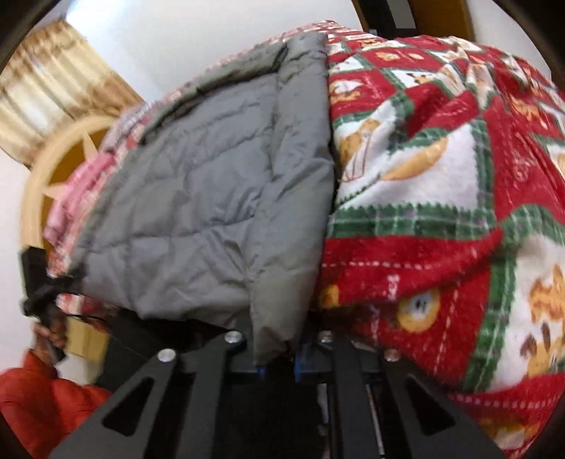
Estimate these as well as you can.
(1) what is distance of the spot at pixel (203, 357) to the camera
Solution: Somewhere near 2.4 in.
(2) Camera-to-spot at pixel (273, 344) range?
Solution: Maybe 2.9 in.
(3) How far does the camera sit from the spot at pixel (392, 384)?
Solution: 1.9 in from the camera.
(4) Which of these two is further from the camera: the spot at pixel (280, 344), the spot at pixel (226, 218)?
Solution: It would be the spot at pixel (226, 218).
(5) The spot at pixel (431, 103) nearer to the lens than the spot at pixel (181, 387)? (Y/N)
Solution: N
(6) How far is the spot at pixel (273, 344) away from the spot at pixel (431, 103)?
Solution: They're about 6.6 in apart.
